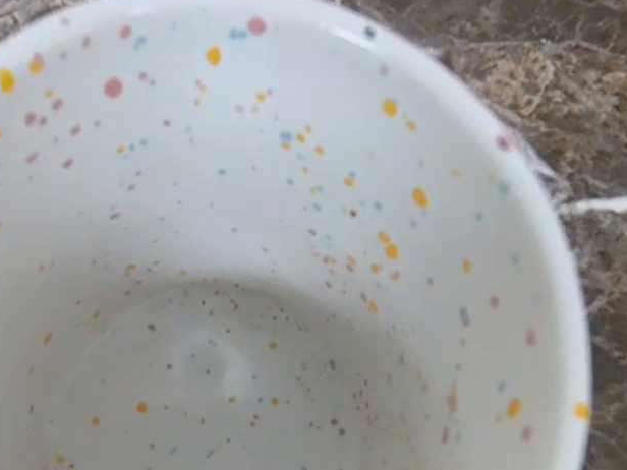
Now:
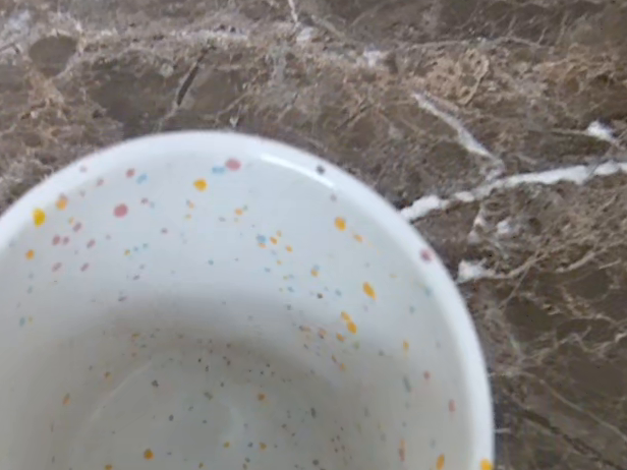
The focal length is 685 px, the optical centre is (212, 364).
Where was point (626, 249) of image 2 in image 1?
out of view
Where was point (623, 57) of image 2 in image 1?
out of view
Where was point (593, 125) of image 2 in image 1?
out of view
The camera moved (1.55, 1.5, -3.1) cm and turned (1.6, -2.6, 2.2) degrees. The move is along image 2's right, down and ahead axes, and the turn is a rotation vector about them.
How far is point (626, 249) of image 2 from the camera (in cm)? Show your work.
Match in image 1: out of view, so can't triangulate
Depth by eye ≈ 22.3 cm
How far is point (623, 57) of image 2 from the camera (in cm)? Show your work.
Match in image 1: out of view, so can't triangulate
Depth by eye ≈ 24.8 cm
